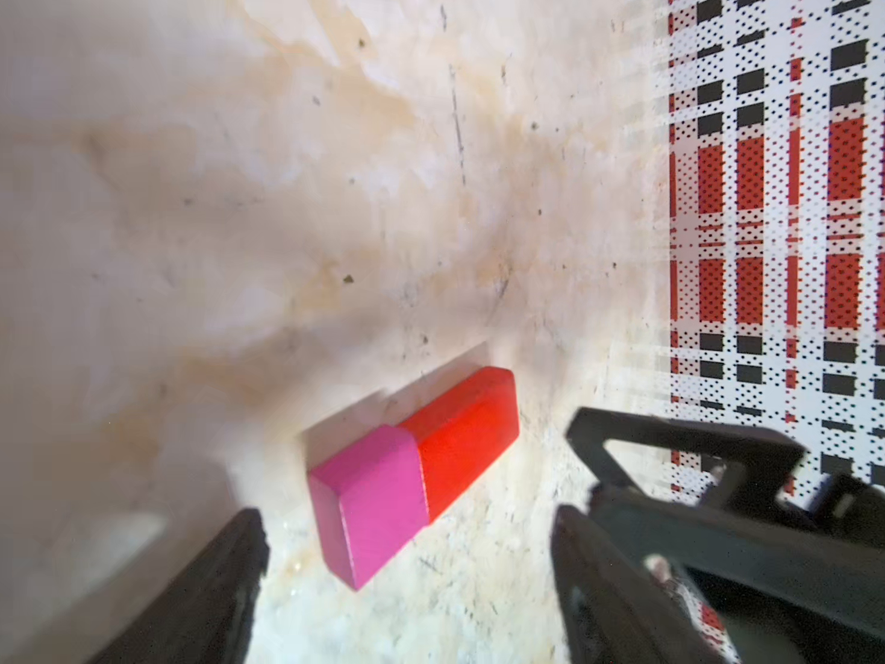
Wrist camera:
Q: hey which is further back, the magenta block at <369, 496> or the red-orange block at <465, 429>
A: The red-orange block
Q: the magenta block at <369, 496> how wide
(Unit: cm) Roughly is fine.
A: 3 centimeters
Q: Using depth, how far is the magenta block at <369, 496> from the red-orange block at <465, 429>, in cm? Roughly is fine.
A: 5 centimeters
